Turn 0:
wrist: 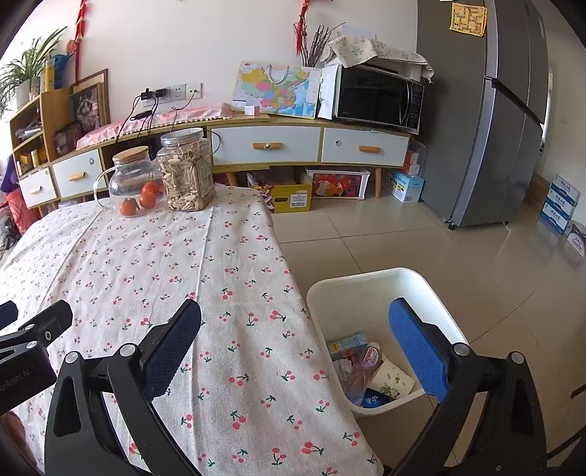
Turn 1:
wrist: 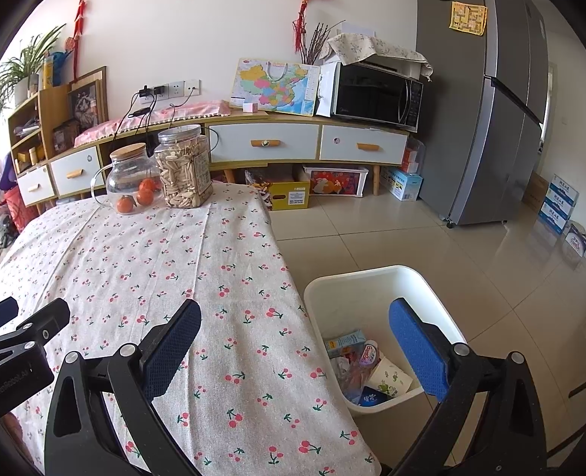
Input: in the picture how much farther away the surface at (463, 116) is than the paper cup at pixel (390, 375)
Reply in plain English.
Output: Behind the paper cup at pixel (390, 375), at a greater camera distance, sits the surface at (463, 116), by 420 mm.
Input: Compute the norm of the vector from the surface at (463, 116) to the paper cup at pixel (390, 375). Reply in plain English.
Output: The surface at (463, 116) and the paper cup at pixel (390, 375) are 1142 mm apart.
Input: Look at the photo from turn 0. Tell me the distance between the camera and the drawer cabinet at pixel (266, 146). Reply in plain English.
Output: Relative to the camera, the drawer cabinet at pixel (266, 146) sits at a depth of 938 mm.
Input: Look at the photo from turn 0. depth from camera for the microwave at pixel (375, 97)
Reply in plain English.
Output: Measured from the camera, the microwave at pixel (375, 97) is 847 mm away.
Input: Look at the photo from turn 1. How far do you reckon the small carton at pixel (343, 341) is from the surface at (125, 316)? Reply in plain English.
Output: The Euclidean distance from the small carton at pixel (343, 341) to the surface at (125, 316) measures 414 mm.
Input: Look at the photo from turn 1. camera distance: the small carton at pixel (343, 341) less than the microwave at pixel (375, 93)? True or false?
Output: true
